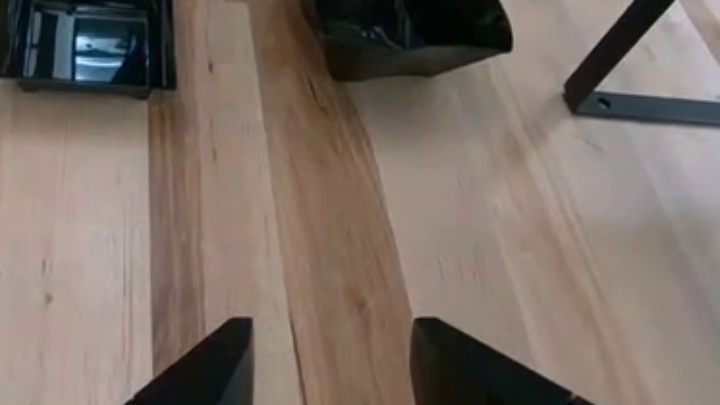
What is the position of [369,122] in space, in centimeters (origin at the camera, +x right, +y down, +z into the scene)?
(0.3, -3.3, 26.2)

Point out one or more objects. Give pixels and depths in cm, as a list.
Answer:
- flat plate (83,26): 22.7 cm

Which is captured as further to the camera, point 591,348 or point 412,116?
point 412,116

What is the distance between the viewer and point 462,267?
238 mm

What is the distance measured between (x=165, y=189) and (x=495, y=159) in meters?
0.14

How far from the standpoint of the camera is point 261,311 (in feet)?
0.65

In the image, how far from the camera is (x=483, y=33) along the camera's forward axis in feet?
0.88

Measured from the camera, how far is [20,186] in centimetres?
19.3

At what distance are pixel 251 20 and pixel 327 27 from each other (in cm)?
4.2

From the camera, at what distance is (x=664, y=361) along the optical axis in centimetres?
24.5

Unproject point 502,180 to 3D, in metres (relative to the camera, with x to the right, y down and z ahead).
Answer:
(0.058, -0.009, 0.270)

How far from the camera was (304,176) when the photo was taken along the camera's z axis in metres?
0.23

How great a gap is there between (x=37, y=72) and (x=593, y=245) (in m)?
0.22

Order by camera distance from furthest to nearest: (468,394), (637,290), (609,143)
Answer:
(609,143), (637,290), (468,394)

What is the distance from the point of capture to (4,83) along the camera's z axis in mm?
212

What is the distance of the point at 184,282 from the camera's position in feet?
0.64

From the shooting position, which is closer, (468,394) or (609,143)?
(468,394)

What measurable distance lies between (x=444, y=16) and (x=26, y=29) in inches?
6.85
